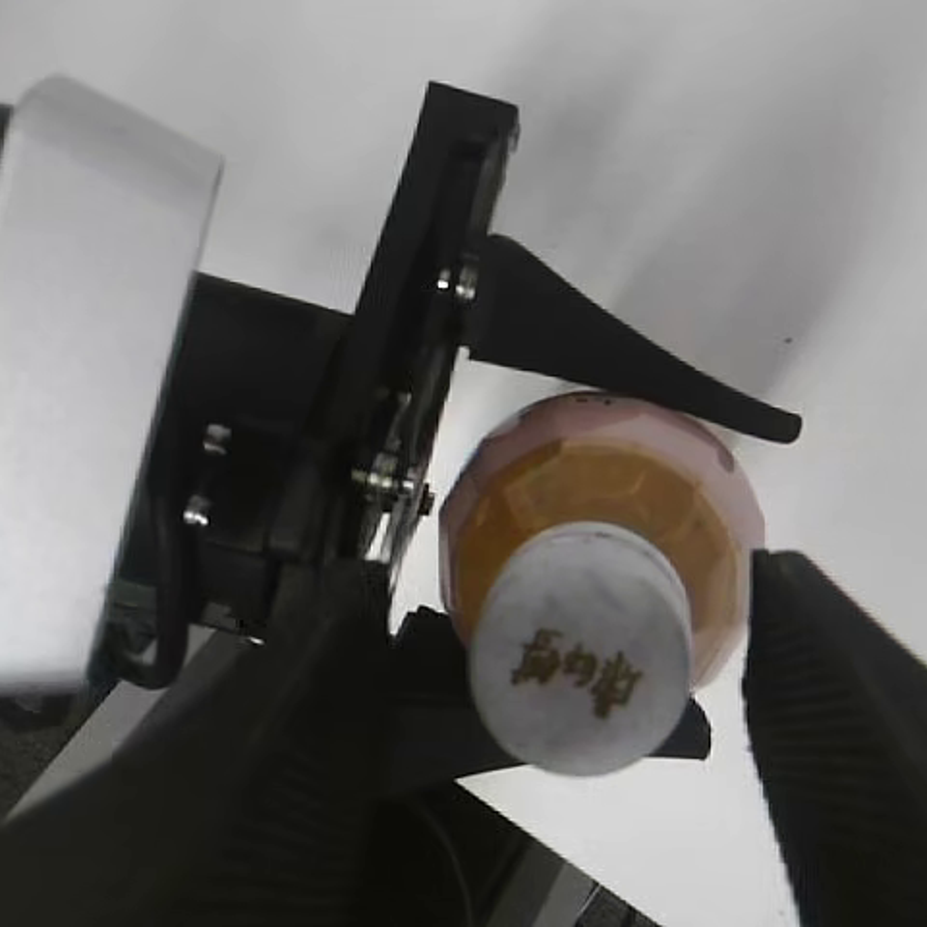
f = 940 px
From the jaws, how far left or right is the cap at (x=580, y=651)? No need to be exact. right: 1 millimeter
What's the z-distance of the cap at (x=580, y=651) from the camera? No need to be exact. 122 millimeters
